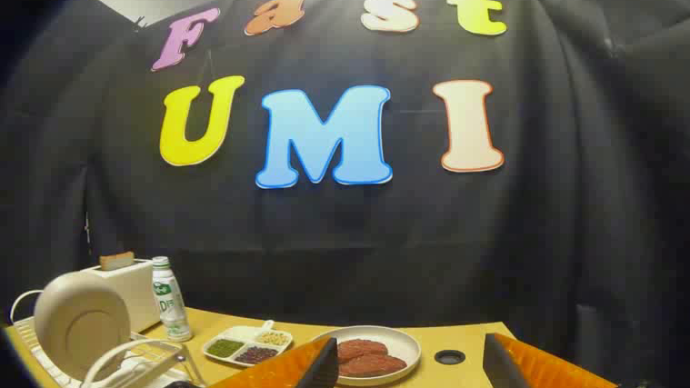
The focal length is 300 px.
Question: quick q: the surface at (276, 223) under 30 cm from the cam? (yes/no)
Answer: No.

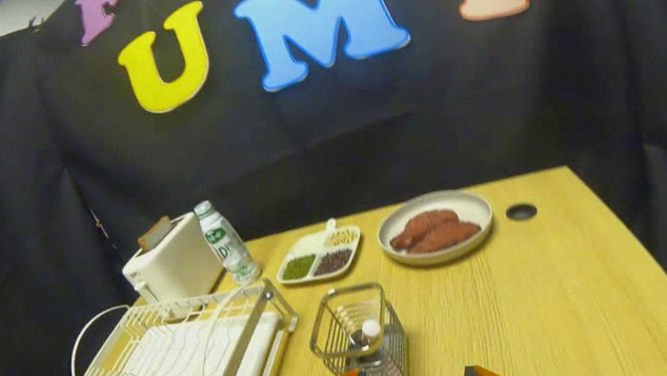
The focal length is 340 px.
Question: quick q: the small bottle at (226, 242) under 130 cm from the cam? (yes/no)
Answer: Yes.

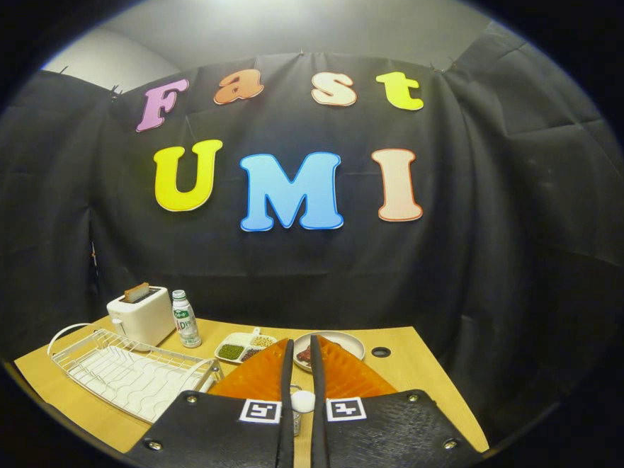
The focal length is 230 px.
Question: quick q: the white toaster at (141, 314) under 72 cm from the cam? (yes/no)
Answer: Yes.

